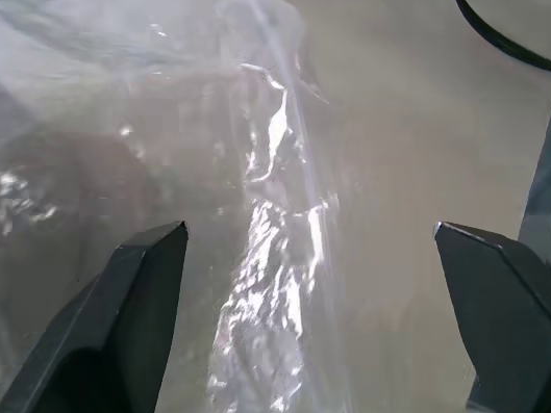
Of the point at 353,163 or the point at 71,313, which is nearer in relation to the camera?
the point at 71,313

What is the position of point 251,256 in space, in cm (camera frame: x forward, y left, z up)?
(20.7, 1.2, -2.5)

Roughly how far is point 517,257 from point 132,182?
176 millimetres

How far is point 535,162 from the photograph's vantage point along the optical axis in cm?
30.8

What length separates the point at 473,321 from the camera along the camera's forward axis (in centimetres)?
8.4

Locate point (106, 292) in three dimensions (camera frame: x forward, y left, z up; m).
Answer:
(0.066, 0.027, -0.014)

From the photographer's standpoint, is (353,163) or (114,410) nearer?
(114,410)

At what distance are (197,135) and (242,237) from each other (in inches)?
2.61

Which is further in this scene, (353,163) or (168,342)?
(353,163)

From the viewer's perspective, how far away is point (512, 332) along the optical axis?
0.228 ft

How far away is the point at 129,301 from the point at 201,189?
155mm

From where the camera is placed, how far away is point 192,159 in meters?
0.225

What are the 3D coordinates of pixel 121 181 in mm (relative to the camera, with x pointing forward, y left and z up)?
(202, 76, 12)

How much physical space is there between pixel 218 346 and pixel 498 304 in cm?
13.3

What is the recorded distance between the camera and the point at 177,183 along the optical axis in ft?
0.704

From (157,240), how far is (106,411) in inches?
1.22

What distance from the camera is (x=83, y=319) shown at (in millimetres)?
62

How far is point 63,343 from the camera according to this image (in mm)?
60

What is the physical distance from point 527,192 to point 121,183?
0.897 ft

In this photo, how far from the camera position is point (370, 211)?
9.52 inches

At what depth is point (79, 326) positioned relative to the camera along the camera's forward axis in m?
0.062
